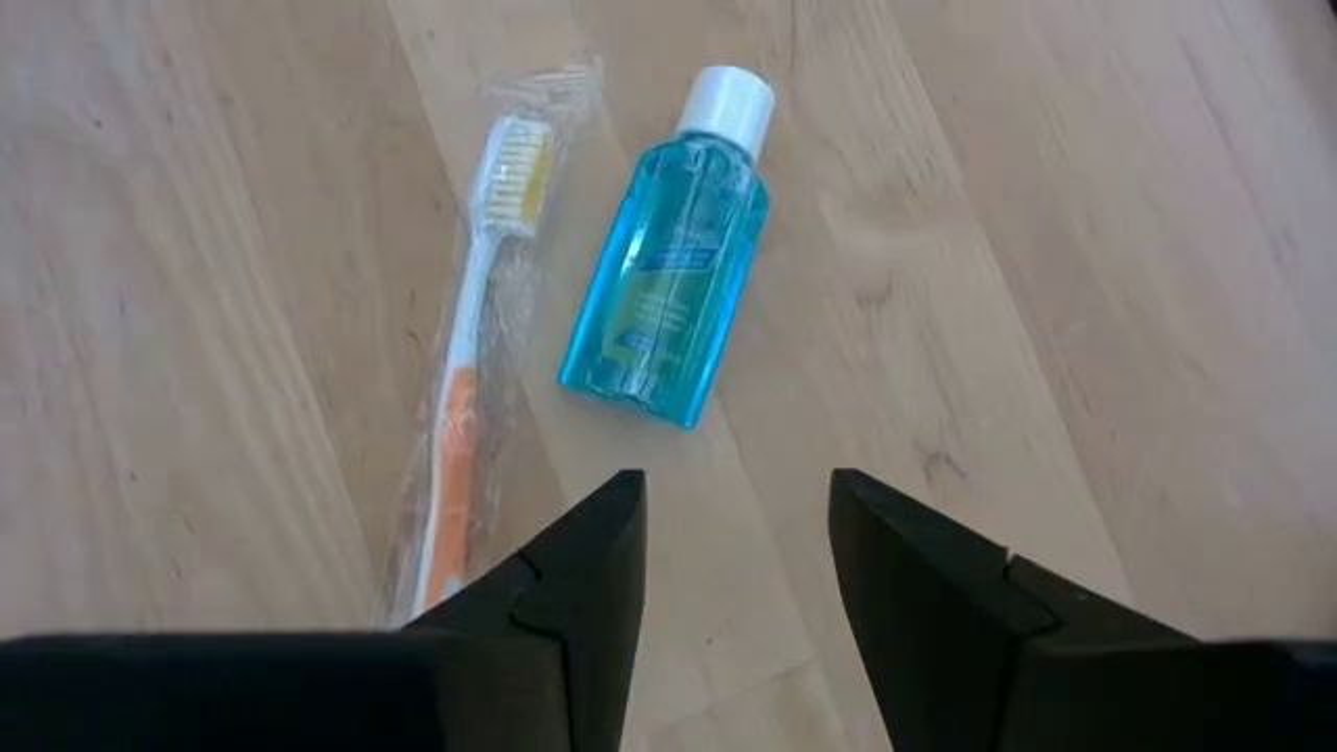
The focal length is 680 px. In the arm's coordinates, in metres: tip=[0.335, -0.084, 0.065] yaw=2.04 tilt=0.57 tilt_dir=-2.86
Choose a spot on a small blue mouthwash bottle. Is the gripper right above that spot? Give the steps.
Small blue mouthwash bottle: pixel (669, 260)
Where the gripper would land: (682, 501)
Gap right in the image ≈ -0.006 m
Gap up in the image ≈ 0.056 m
Image right, in the arm's axes = (cos(yaw), sin(yaw)) = (cos(2.04), sin(2.04)) = (-0.452, 0.892)
Image up, in the arm's axes = (-sin(yaw), cos(yaw)) = (-0.892, -0.452)
Move = gap right · image right + gap up · image up = -0.006 · (-0.452, 0.892) + 0.056 · (-0.892, -0.452) = (-0.047, -0.031) m
New position = tip + move = (0.335, -0.084) + (-0.047, -0.031) = (0.288, -0.115) m
Length of the move = √((-0.047)² + (-0.031)²) = 0.056 m
Lined up (within 0.02 m)? 0.056 ≥ 0.02, so no
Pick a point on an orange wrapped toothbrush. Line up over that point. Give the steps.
Orange wrapped toothbrush: pixel (471, 356)
Where the gripper would land: (682, 501)
Gap right in the image ≈ -0.053 m
Gap up in the image ≈ 0.035 m
Image right, in the arm's axes = (cos(yaw), sin(yaw)) = (cos(2.04), sin(2.04)) = (-0.452, 0.892)
Image up, in the arm's axes = (-sin(yaw), cos(yaw)) = (-0.892, -0.452)
Move = gap right · image right + gap up · image up = -0.053 · (-0.452, 0.892) + 0.035 · (-0.892, -0.452) = (-0.007, -0.063) m
New position = tip + move = (0.335, -0.084) + (-0.007, -0.063) = (0.328, -0.147) m
Length of the move = √((-0.007)² + (-0.063)²) = 0.063 m
Lined up already (within 0.02 m)? 0.063 ≥ 0.02, so no
